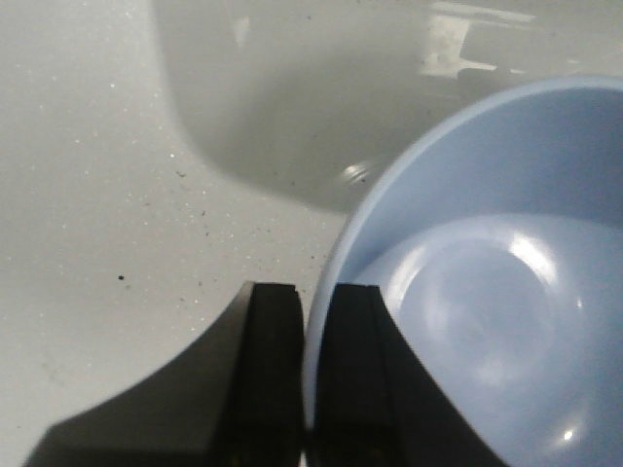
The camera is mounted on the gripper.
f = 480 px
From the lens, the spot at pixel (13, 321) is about 146 millimeters away.
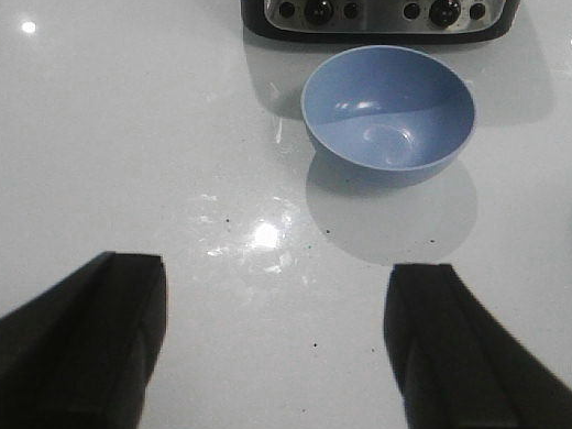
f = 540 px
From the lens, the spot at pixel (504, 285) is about 391 millimeters away.
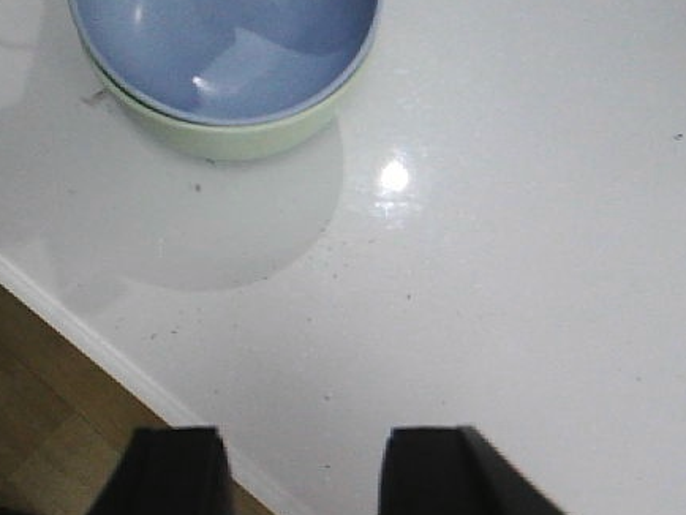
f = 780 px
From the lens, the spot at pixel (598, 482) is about 329 millimeters away.
